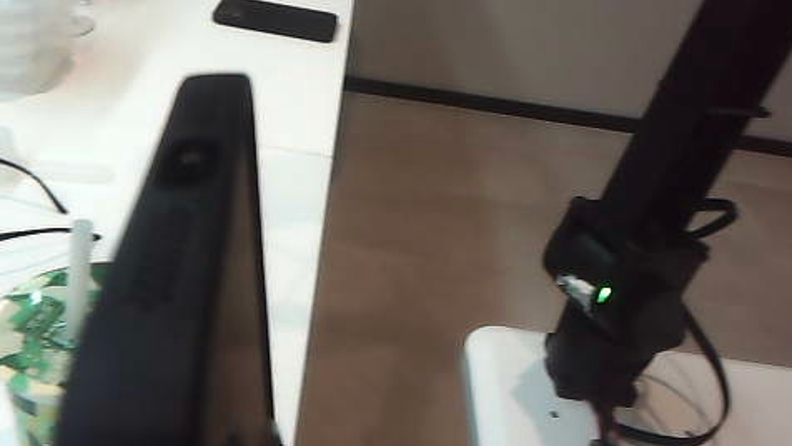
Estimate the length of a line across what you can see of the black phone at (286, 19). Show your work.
Actual size ≈ 16.4 cm
Endpoints: (216, 8), (335, 28)
Size in the image = √((335 − 216)² + (28 − 8)²) = 121 px
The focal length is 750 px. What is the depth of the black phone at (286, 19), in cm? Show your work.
Distance = focal length × actual size ÷ size in the image = 750 × 16.4 ÷ 121 = 101.7 cm
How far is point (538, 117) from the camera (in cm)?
252.4
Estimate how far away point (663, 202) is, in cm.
43.5
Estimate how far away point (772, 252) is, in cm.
205.8
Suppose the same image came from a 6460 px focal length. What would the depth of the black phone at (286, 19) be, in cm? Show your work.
Distance = focal length × actual size ÷ size in the image = 6460 × 16.4 ÷ 121 = 875.6 cm
